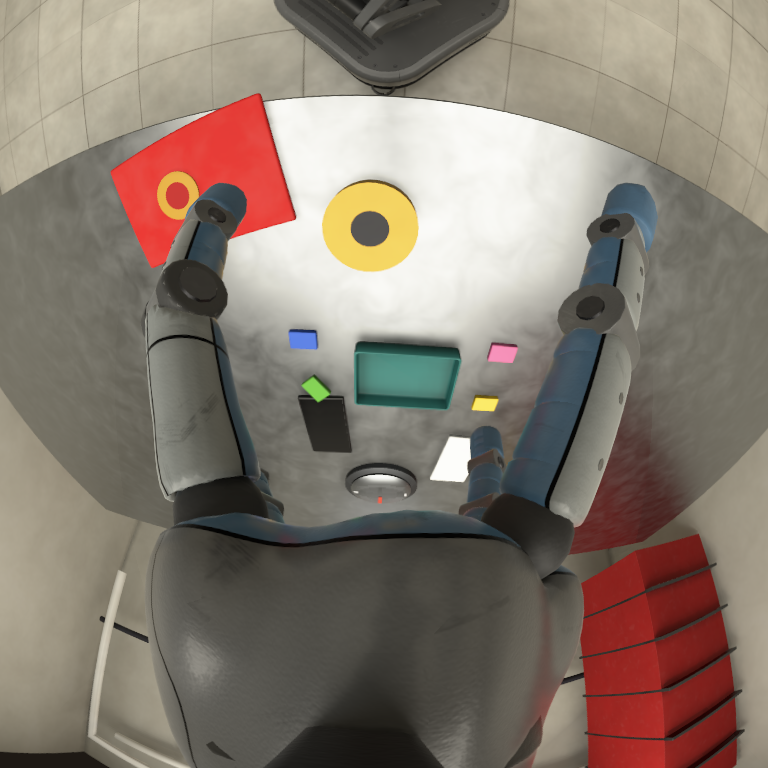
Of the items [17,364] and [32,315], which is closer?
[32,315]

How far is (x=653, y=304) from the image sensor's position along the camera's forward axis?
0.375 metres

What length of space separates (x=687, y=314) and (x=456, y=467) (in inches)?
19.71

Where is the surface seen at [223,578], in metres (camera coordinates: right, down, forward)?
(-0.018, 0.022, 0.032)

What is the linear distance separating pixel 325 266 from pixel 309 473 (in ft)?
1.500

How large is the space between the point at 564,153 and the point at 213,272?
0.373m

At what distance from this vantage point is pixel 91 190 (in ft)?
0.925

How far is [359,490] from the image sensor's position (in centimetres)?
67.9

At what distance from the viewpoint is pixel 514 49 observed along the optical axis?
23.59 inches

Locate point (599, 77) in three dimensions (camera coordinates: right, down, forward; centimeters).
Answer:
(67.0, -95.3, 60.1)

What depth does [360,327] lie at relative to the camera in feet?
1.431

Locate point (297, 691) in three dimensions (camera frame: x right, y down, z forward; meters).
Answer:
(-0.008, 0.030, 0.023)

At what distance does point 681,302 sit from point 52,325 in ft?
3.553

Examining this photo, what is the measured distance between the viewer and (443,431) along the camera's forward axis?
1.885 ft

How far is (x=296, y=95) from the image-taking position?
2.426 ft

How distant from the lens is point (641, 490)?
0.753 m

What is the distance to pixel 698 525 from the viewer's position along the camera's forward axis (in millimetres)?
1352

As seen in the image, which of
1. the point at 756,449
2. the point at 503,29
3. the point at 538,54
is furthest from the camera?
the point at 756,449

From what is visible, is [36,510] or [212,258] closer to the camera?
[212,258]

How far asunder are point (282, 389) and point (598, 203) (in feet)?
1.662

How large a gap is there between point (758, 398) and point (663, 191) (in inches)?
27.68

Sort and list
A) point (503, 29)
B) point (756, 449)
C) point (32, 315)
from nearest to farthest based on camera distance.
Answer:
point (32, 315) → point (503, 29) → point (756, 449)

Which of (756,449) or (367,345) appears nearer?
(367,345)
